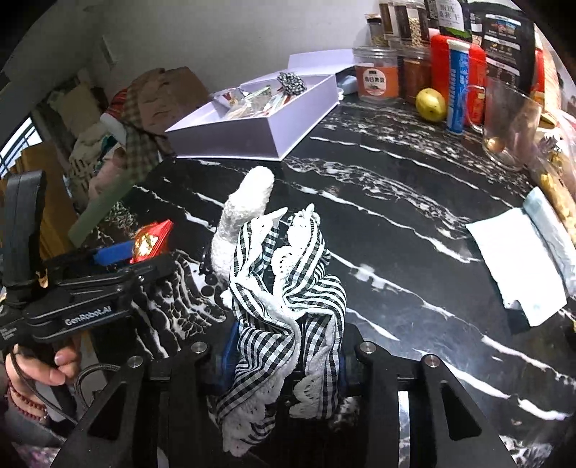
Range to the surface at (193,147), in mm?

The depth is 302 mm.

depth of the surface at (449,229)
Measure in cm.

Around 14.2 cm.

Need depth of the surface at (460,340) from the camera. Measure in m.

Roughly 0.094 m.

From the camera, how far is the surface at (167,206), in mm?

Close to 251 mm.

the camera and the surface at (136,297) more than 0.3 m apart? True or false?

false

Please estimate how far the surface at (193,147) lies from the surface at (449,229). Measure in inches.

~13.7 in

